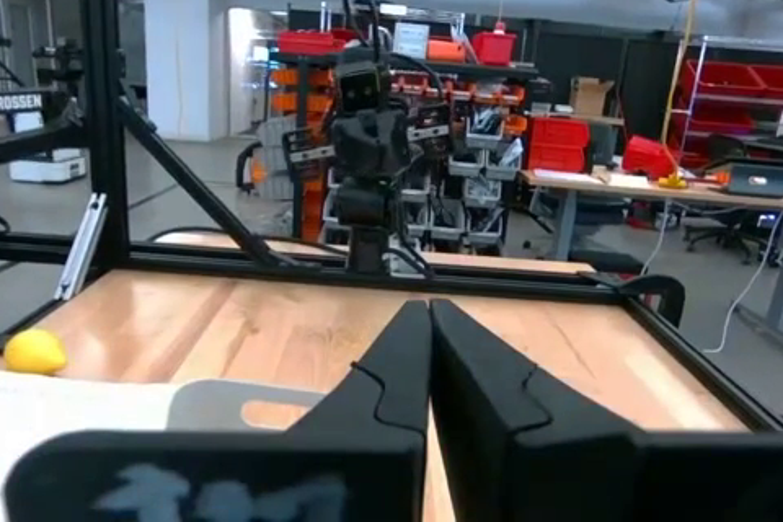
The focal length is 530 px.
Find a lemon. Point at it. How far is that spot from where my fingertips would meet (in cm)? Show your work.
Where the fingertips would meet: at (425, 319), depth ≈ 10.9 cm
Lemon: at (33, 353), depth ≈ 46.1 cm
Forward = object depth - fingertip depth = 46.1 - 10.9 = 35.2 cm
Right of the fingertips ≈ -31.3 cm
Down from the fingertips ≈ 9.0 cm
Total distance = √(forward² + right² + down²) = √(35.2² + (-31.3)² + 9.0²) = 48.0 cm
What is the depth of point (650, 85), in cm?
408.7
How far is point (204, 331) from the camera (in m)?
0.583
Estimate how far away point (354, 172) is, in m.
0.538
